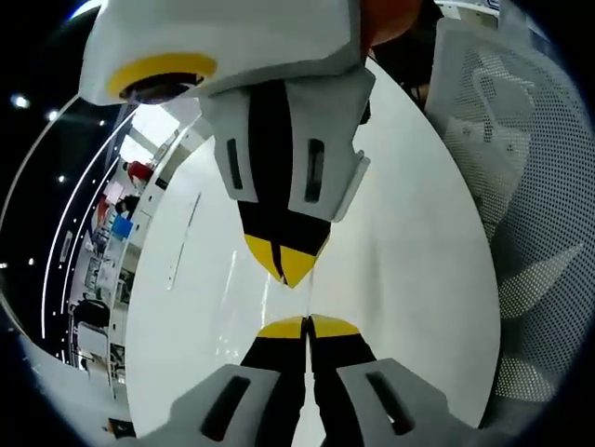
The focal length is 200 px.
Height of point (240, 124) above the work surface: 16.7 centimeters
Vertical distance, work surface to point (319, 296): 0.0 centimeters
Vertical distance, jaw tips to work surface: 7.8 centimeters
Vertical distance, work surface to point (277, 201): 12.6 centimeters
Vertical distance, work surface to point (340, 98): 16.1 centimeters
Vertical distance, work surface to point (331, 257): 0.0 centimeters
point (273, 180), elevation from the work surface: 13.3 centimeters
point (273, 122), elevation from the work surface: 15.7 centimeters
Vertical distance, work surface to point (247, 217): 12.6 centimeters
